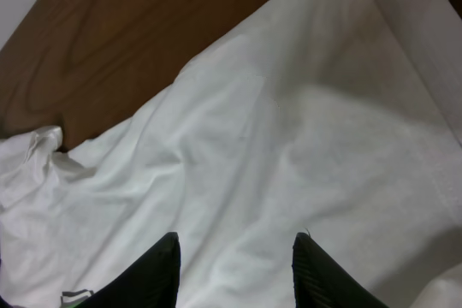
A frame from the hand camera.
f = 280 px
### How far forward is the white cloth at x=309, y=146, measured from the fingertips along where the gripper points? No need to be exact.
Looks like 100 mm.

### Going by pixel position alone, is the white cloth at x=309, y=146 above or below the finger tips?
In the 2D image, the white cloth at x=309, y=146 is above the finger tips.

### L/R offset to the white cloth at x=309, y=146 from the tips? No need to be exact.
Roughly 48 mm to the right.

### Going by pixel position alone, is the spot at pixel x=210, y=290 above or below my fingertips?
In the image, the spot at pixel x=210, y=290 is below the fingertips.

